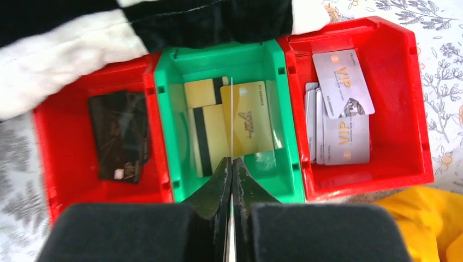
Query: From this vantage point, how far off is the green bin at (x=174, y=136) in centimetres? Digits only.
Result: 22.0
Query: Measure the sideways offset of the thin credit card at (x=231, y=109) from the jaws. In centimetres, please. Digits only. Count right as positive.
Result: -0.2
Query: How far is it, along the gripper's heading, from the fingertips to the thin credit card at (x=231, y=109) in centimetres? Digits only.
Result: 12.4
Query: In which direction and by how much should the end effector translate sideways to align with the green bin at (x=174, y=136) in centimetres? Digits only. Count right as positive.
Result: -5.4
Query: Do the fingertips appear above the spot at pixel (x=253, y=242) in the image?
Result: yes
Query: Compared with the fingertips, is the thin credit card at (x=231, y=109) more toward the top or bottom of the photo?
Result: top
